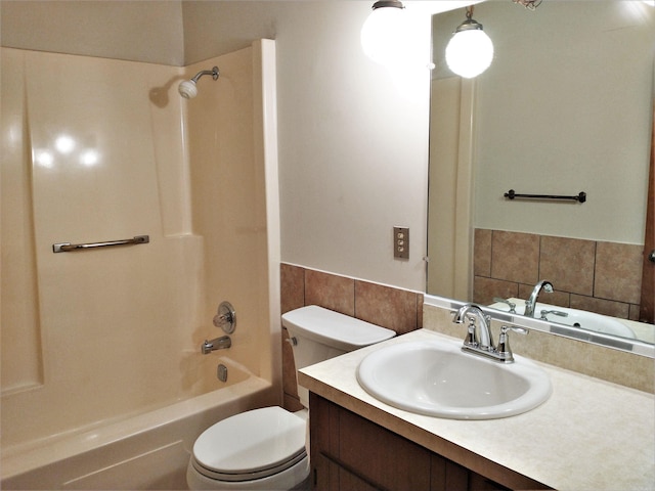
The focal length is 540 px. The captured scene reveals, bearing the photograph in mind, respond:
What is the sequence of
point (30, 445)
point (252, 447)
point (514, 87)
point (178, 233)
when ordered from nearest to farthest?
point (514, 87)
point (252, 447)
point (30, 445)
point (178, 233)

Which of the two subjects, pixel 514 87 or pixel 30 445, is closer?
pixel 514 87

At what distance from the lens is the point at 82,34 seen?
233 centimetres

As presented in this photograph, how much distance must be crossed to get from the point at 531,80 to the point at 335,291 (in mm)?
951

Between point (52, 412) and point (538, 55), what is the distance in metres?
2.29

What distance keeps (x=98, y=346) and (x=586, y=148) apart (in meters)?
2.12

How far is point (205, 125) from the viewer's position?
2.48 metres

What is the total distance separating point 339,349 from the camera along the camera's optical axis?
5.42 feet

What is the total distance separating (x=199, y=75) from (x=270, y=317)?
1047 millimetres

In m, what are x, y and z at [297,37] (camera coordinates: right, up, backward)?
(-0.11, 0.75, -1.95)

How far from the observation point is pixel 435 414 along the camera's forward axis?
1089 mm

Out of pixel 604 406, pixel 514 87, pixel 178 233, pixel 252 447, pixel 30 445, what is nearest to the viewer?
pixel 604 406

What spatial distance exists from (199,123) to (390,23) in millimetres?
1296

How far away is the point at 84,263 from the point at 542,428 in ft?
6.58

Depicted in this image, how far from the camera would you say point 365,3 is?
168cm

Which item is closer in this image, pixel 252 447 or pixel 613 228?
pixel 613 228

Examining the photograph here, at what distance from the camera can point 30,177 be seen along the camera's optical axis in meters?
2.22

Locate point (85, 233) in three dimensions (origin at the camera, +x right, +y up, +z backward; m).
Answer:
(-1.06, 0.05, -2.36)

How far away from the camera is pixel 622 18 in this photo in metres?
1.18

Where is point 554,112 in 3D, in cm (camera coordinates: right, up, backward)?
(55, 32, -130)

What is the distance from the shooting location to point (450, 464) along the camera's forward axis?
103 centimetres

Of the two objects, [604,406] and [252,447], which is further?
[252,447]

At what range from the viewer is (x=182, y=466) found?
1.96m
